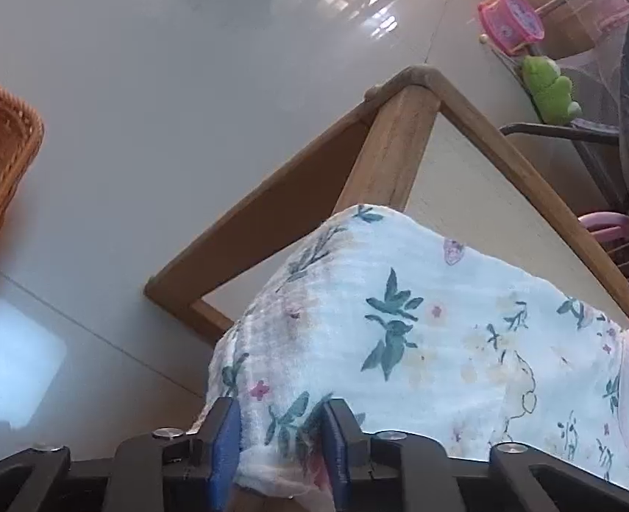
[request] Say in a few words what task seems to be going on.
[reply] Gripping or moving a cloth
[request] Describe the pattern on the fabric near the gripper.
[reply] It has a print of green leaves and small pink and yellow flowers on a white background.
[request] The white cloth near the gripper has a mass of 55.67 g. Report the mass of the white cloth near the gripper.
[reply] The white cloth has a mass of 55.67 g.
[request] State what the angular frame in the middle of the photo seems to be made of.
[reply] The frame seems to be made of wood.
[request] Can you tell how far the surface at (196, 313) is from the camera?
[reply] Roughly 0.604 meters.
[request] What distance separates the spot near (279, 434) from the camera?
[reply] Roughly 0.157 meters.
